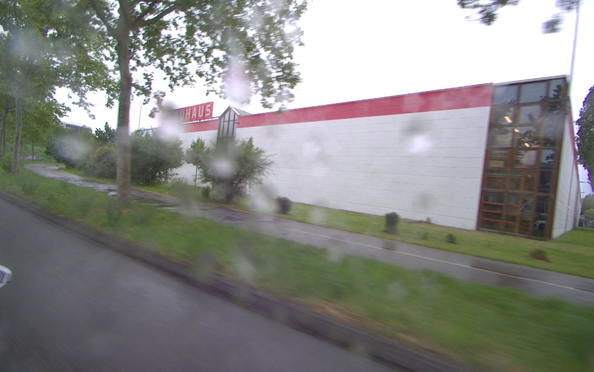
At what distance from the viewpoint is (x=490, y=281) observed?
605cm

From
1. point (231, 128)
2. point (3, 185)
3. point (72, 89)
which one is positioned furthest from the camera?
point (231, 128)

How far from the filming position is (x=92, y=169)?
29426 millimetres

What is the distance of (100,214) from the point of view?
29.1ft

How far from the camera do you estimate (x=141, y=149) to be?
857 inches

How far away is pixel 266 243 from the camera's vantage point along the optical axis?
307 inches

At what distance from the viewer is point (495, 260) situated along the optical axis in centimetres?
939

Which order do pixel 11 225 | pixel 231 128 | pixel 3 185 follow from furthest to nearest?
pixel 231 128 → pixel 3 185 → pixel 11 225

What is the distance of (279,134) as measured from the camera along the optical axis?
31.9 metres

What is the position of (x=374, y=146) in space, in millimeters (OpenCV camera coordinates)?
(6023, -3629, 24206)

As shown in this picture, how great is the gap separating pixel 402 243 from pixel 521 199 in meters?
11.6

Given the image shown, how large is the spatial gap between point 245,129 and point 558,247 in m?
30.1

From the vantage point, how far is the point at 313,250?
25.4ft

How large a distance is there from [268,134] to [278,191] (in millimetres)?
6299

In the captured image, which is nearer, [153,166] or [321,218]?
[321,218]

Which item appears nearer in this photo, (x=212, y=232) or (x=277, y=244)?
(x=277, y=244)

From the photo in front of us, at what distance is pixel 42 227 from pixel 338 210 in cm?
1977

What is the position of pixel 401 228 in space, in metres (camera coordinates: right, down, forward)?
(4.76, 1.52, 14.09)

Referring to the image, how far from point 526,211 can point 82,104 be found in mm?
28842

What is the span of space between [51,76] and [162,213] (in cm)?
1492

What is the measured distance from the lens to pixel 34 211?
888cm

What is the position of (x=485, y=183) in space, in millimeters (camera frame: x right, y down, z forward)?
(11689, -657, 19052)

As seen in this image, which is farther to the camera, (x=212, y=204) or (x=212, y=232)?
(x=212, y=204)
